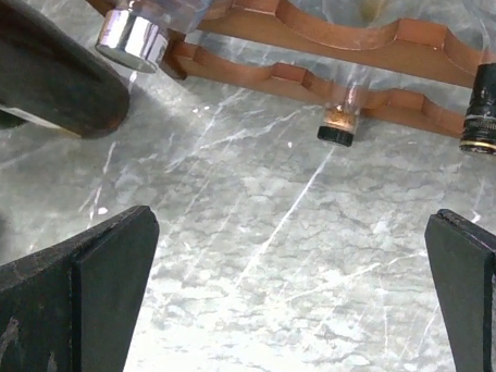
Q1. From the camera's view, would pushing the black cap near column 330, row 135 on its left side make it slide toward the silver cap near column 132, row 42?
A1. no

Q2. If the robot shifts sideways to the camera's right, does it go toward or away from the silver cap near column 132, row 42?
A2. away from

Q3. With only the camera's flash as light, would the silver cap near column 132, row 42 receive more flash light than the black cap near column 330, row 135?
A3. yes

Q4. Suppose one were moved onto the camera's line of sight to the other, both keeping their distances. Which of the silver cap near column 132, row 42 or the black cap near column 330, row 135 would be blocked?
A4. the black cap

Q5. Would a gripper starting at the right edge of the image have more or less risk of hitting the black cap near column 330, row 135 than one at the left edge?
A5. more

